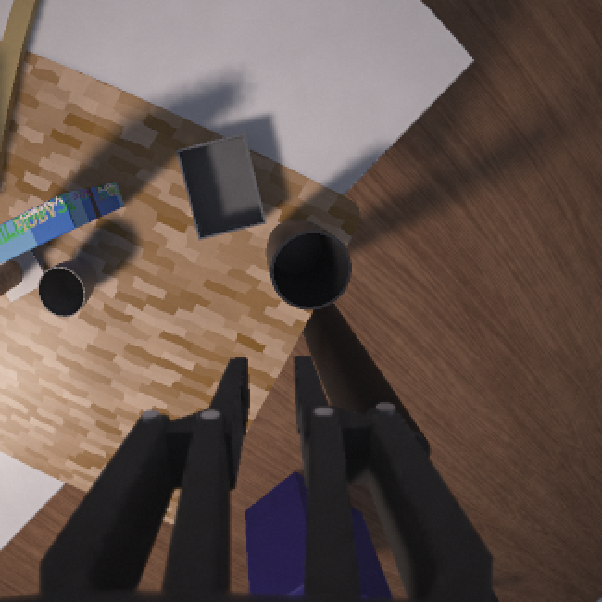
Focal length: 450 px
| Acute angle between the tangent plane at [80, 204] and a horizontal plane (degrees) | 90 deg |
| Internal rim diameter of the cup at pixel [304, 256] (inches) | 2.2in |
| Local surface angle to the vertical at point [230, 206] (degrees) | 90 deg |
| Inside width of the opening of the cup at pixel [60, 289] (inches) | 1.7in |
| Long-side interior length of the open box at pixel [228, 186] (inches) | 3.0in |
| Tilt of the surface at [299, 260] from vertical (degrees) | 89 deg |
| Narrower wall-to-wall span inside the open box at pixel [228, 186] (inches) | 2.2in |
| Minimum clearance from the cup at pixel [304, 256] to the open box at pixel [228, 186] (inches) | 0.4in |
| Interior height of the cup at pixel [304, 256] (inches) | 3.4in |
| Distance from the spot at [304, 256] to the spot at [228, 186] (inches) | 3.8in |
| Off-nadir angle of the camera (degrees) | 20 deg |
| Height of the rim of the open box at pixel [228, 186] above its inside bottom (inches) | 1.0in |
